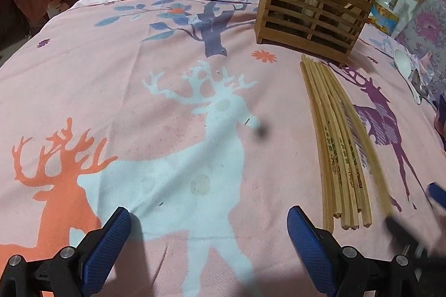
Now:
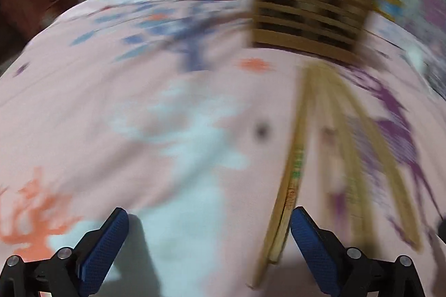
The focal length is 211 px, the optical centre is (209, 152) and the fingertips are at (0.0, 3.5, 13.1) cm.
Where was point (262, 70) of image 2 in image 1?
[269, 60]
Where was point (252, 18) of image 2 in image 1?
[260, 19]
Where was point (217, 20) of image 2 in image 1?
[229, 18]
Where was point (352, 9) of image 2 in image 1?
[350, 19]
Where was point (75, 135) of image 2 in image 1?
[111, 94]
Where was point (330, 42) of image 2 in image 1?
[328, 44]
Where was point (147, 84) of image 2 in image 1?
[175, 60]
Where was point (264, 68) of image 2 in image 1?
[270, 59]
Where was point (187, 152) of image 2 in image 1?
[215, 111]
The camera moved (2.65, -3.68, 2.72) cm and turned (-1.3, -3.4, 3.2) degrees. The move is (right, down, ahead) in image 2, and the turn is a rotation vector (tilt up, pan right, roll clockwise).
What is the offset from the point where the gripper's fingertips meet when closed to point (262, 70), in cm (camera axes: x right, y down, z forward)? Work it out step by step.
In image 1: (269, 60)
Lens distortion: too large to triangulate
Depth ≈ 18.8 cm
Right of the camera ≈ 5.1 cm
Down from the camera ≈ -7.9 cm
Offset = (right, down, depth) − fingertips = (5.1, -7.9, 18.8) − (0.0, 3.5, 13.1) = (5.1, -11.4, 5.7) cm
If I closed now, would that point be between the fingertips? no
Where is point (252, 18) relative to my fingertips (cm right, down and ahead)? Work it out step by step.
In image 1: (260, 19)
Lens distortion: too large to triangulate
Depth ≈ 18.8 cm
Right of the camera ≈ 4.5 cm
Down from the camera ≈ -14.2 cm
Offset = (right, down, depth) − fingertips = (4.5, -14.2, 18.8) − (0.0, 3.5, 13.1) = (4.5, -17.7, 5.7) cm
If I closed now, would that point be between the fingertips? no
